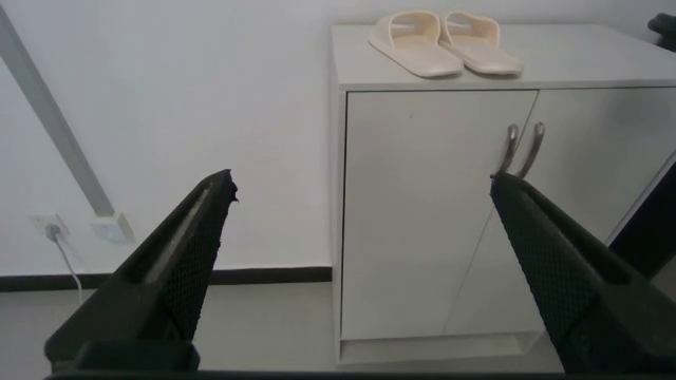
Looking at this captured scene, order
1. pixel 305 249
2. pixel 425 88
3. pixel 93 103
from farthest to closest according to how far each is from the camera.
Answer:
pixel 305 249
pixel 93 103
pixel 425 88

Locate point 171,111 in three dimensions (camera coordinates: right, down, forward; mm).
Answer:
(-305, -159, 644)

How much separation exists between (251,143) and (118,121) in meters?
0.249

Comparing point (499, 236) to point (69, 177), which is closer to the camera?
point (499, 236)

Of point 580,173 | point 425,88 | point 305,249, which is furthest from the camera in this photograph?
point 305,249

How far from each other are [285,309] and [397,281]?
0.410 metres

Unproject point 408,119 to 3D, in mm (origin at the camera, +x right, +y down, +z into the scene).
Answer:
(86, -89, 401)

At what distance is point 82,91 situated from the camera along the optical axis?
61.1 cm

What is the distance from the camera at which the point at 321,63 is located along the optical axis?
0.608 meters

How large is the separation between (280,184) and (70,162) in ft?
1.359

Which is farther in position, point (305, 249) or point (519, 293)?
point (305, 249)

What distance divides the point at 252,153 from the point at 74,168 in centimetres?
35.6

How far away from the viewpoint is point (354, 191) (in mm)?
460

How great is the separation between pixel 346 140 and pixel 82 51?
499 mm

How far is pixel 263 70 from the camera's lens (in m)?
0.613

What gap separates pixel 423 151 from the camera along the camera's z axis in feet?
1.414

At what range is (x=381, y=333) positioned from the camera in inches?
28.73

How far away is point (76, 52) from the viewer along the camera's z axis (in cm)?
57.4

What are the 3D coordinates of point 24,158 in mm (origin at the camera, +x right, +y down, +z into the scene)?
(-617, -75, 682)

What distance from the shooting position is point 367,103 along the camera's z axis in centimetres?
38.3

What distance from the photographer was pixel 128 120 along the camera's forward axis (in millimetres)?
650

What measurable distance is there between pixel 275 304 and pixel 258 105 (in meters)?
0.529

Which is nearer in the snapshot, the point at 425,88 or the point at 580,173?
the point at 425,88
